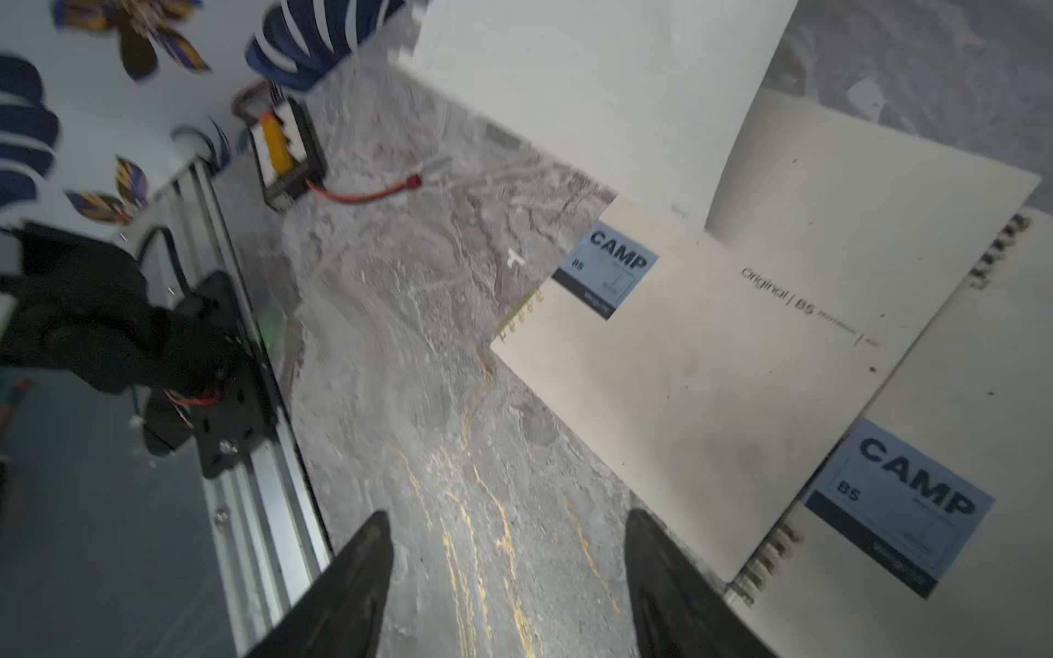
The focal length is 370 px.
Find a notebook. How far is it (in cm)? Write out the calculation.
Position in the image: (711, 385)
Edges: (607, 465), (870, 124)
Apparent size = √((870 − 607)² + (465 − 124)²) = 431 px
Physical size ≈ 28.1 cm
Distance = focal length × physical size / apparent size = 370 × 28.1 / 431 = 24.1 cm
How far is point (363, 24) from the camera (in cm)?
50.8
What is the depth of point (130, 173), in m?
0.48
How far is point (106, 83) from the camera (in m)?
0.42
